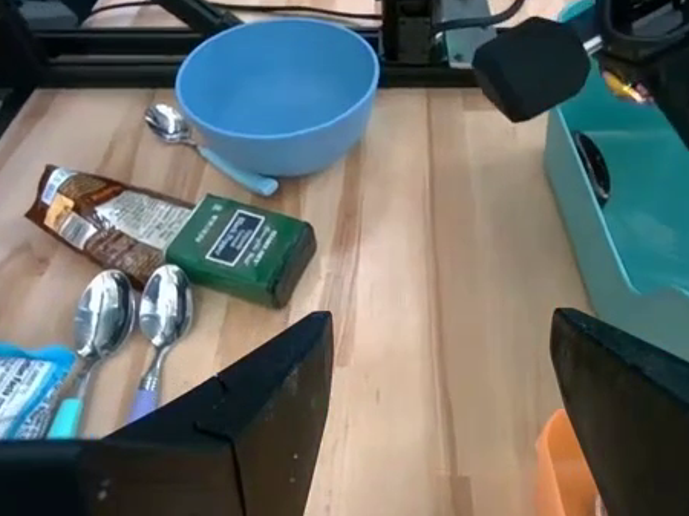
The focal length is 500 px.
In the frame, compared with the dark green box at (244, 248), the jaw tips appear lower.
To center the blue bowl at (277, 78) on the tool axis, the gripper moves 12 cm to the left and 5 cm up.
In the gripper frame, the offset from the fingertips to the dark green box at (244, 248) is 12 cm to the left, 6 cm down and 21 cm forward.
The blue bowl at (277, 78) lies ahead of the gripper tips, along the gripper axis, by 36 cm.
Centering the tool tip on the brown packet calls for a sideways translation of 22 cm to the left.
